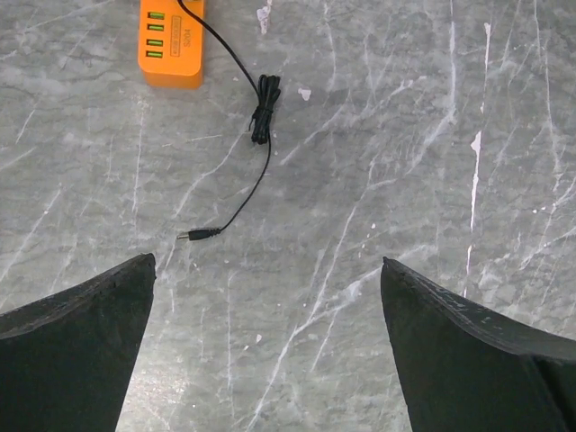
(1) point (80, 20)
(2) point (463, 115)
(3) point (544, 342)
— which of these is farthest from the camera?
(2) point (463, 115)

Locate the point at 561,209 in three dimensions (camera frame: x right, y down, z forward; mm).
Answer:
(279, -7, 398)

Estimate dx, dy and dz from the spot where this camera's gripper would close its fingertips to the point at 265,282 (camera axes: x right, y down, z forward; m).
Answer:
(-0.012, 0.039, 0.190)

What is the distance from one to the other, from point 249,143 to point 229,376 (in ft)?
0.66

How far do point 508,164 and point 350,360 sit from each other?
248mm

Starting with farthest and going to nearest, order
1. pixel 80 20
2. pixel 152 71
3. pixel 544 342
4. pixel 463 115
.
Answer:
pixel 463 115
pixel 80 20
pixel 152 71
pixel 544 342

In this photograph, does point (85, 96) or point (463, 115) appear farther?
point (463, 115)

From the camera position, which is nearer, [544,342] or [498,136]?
[544,342]

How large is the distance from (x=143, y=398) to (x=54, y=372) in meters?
0.27

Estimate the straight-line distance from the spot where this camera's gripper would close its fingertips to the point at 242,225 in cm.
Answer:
19.2

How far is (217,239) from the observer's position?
1.096 feet

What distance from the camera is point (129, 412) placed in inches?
12.33

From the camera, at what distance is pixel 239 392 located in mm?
330

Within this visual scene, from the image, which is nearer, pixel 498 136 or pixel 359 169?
pixel 359 169

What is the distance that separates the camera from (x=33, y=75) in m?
0.32

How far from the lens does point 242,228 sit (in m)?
0.34

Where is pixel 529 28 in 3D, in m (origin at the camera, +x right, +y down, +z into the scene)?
(0.251, -0.195, 0.404)

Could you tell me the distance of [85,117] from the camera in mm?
320

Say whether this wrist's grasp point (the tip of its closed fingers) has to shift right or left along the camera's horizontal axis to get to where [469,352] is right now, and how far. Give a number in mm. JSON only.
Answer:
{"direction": "right", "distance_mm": 45}

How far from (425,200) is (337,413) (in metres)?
0.21

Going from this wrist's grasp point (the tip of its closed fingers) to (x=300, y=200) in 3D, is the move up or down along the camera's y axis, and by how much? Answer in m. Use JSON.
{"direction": "up", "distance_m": 0.032}

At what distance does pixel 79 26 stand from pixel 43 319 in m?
0.33

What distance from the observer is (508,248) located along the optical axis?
1.261 ft

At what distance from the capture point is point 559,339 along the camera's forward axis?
80mm

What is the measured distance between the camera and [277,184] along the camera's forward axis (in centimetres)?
34.6

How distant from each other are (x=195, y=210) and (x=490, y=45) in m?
0.34

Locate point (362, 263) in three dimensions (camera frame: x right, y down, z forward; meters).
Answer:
(0.068, 0.043, 0.356)
